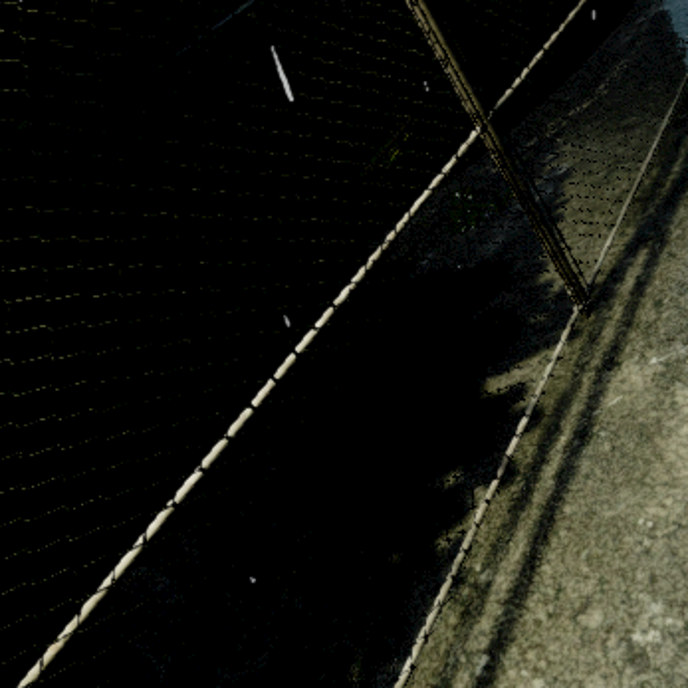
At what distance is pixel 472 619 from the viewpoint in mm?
2990

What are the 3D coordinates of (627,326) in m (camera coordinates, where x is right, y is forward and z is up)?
(1.81, 3.81, 0.12)

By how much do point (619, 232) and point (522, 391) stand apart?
1667mm

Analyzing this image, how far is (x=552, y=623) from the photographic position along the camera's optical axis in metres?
2.73

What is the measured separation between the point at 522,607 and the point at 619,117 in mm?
5370

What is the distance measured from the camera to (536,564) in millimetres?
2986

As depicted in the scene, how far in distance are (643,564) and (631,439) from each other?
703 millimetres

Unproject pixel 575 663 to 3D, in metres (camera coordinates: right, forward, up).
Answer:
(0.96, 2.55, -1.28)

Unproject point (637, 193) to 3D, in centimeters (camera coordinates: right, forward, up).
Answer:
(245, 492, 125)

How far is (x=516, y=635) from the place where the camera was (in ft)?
9.16

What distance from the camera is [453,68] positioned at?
133 inches

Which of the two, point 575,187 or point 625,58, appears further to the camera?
point 625,58

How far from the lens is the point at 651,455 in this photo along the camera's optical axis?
9.89 ft

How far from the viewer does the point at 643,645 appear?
2442 mm

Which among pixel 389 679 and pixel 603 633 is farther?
pixel 389 679

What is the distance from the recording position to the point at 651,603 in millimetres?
2533

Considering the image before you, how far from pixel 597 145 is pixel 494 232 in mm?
1448

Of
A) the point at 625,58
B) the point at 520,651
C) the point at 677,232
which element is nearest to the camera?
the point at 520,651

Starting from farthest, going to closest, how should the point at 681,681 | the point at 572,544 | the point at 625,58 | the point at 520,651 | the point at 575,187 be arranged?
the point at 625,58, the point at 575,187, the point at 572,544, the point at 520,651, the point at 681,681

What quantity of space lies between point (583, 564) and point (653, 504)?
42 cm

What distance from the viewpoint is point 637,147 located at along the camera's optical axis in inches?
218

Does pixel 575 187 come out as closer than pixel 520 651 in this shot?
No

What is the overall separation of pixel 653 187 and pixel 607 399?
2342 millimetres
